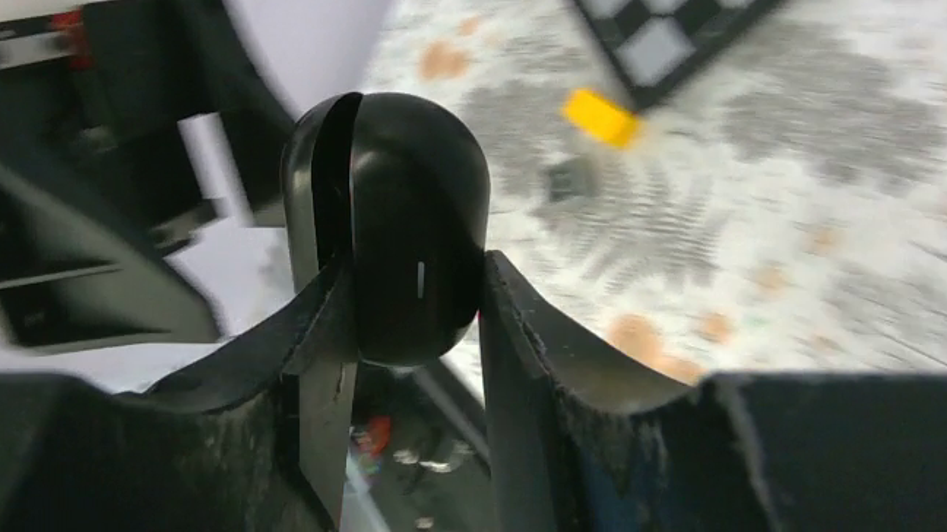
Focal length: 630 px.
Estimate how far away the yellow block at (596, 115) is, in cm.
46.0
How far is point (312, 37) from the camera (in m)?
0.767
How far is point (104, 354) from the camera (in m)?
0.787
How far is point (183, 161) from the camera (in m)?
0.264
